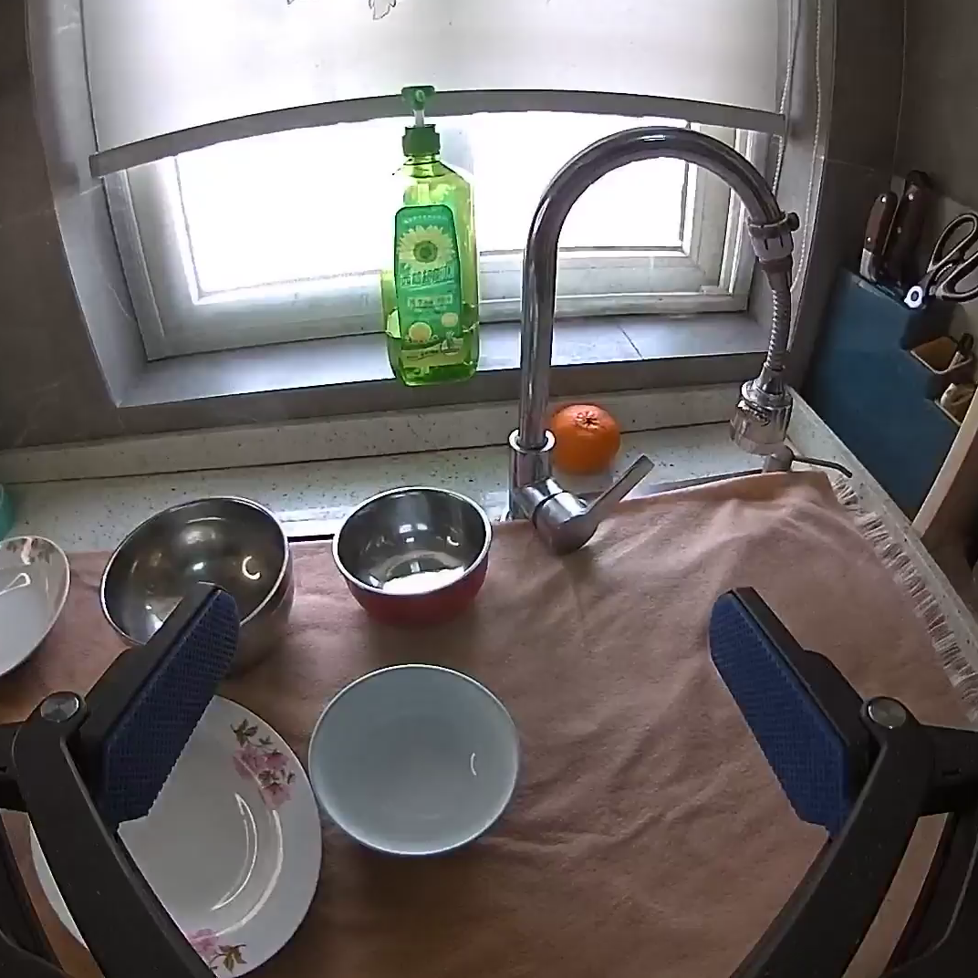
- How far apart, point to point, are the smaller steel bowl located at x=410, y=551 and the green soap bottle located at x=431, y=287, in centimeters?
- ~23.4 centimeters
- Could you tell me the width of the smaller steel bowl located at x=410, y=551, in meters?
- ~0.111 meters
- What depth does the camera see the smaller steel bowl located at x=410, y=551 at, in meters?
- ~0.429 meters
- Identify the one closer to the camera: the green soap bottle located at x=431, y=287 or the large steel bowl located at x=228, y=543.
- The large steel bowl
